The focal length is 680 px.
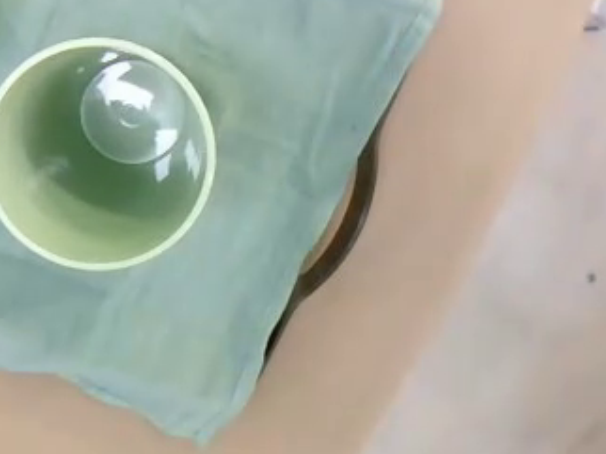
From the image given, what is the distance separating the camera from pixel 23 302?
1.315 feet

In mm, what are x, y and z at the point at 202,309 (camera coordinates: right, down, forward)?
(-63, 52, 425)

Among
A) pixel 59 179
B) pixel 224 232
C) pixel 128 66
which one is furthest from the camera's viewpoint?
pixel 224 232

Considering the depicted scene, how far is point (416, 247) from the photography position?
1.462 ft

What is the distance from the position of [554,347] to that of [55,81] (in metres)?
1.319

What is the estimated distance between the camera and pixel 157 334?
16.62 inches

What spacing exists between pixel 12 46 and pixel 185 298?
18.9cm

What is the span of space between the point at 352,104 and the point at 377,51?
0.035 meters

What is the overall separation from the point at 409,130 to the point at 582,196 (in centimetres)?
100.6

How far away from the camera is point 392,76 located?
1.292ft

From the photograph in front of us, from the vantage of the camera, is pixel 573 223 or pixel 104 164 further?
pixel 573 223

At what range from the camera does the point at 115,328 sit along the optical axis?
1.370ft

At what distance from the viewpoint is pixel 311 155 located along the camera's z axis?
41.1 cm

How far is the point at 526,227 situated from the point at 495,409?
1.341 ft

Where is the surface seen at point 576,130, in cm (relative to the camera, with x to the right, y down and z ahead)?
(53.4, -19.7, 125.7)

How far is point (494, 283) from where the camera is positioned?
4.343 feet

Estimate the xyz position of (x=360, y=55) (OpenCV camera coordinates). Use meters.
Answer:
(0.035, -0.100, 0.392)

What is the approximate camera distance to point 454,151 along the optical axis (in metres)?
0.430

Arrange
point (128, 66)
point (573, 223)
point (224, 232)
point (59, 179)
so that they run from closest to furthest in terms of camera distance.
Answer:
1. point (59, 179)
2. point (128, 66)
3. point (224, 232)
4. point (573, 223)

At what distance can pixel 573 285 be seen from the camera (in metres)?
1.353

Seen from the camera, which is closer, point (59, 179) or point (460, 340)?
point (59, 179)

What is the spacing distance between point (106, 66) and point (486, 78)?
0.231 metres
